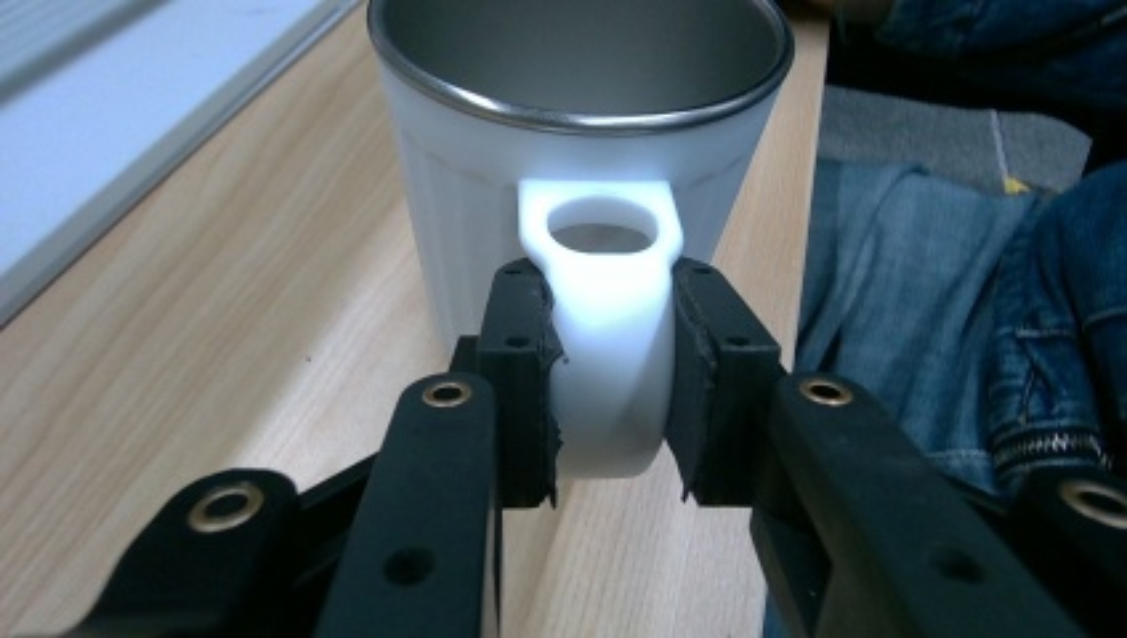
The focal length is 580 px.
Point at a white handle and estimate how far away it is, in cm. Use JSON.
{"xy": [612, 283], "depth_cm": 9.3}
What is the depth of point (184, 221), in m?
0.220
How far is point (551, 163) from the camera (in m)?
0.103
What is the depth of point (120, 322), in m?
0.192
